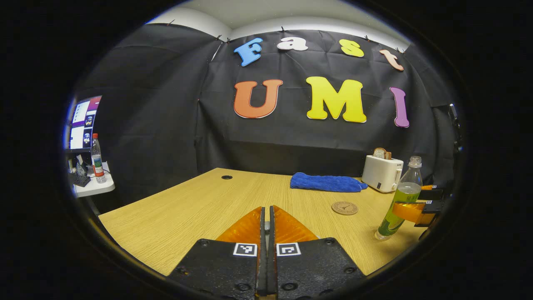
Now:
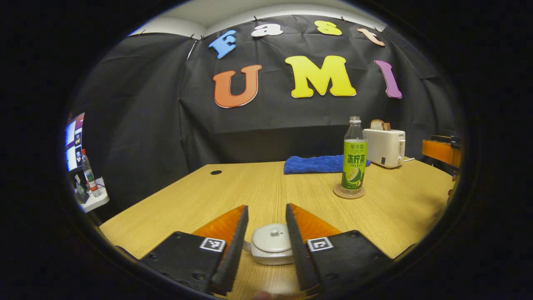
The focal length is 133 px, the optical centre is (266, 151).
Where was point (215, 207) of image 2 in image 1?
[229, 210]
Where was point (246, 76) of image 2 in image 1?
[267, 89]
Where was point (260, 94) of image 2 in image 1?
[278, 110]
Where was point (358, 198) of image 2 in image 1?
[351, 215]
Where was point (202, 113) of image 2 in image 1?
[219, 118]
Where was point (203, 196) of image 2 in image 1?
[216, 199]
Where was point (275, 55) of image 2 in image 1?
[297, 72]
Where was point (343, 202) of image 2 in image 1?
[338, 217]
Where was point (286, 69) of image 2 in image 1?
[306, 89]
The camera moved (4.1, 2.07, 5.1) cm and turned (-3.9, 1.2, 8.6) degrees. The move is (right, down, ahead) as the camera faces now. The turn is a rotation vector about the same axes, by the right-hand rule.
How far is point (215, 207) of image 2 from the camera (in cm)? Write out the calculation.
In image 1: (229, 210)
Lens distortion: too large to triangulate
Depth by eye ~ 27.3 cm
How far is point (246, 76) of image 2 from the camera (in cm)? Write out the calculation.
In image 1: (267, 89)
Lens distortion: too large to triangulate
Depth by eye ~ 62.8 cm
